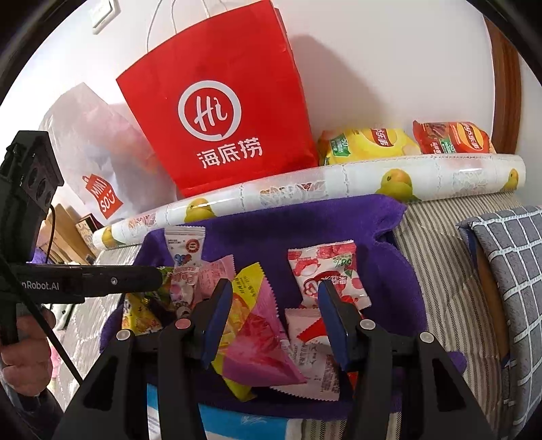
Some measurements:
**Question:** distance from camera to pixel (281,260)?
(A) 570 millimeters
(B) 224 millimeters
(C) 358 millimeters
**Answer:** (B)

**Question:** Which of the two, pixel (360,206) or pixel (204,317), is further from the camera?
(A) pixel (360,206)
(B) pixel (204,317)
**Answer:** (A)

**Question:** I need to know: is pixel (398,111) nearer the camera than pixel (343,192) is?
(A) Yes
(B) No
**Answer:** (B)

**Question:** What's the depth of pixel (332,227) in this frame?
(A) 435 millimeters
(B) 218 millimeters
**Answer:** (B)

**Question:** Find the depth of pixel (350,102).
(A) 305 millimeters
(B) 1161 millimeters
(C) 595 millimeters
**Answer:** (A)

